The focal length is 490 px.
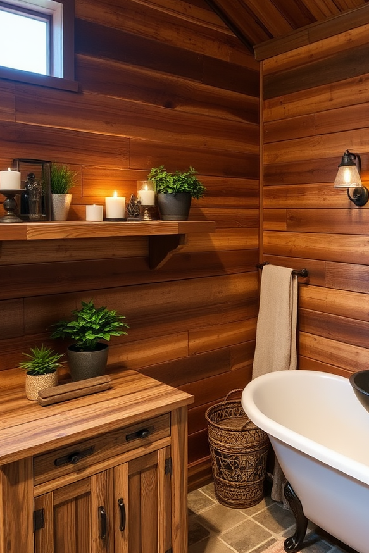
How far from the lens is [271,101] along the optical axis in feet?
9.38

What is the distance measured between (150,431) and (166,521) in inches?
14.6

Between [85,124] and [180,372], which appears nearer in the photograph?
[85,124]

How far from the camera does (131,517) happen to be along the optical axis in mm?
1849

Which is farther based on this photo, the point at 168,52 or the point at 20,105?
the point at 168,52

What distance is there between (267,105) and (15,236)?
183cm

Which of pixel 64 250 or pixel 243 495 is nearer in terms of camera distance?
pixel 64 250

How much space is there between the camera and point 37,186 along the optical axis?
1.96 metres

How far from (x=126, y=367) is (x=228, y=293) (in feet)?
2.48

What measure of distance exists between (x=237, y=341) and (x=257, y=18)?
1.86 m

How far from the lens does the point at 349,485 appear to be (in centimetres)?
181

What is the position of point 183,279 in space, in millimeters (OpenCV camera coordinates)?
(2, 10, 2646)

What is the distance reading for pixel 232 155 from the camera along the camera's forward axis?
281 centimetres

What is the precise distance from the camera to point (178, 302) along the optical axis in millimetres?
2630

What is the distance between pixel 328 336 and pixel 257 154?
3.84 ft

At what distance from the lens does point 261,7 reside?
2548 mm

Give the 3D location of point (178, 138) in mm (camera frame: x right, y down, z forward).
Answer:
(-31, -728, 2550)

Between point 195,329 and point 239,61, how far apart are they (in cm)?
159

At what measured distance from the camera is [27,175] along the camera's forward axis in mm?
2012

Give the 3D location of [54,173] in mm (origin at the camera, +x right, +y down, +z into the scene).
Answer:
(-530, -429, 2055)

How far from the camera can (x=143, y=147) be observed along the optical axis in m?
2.42
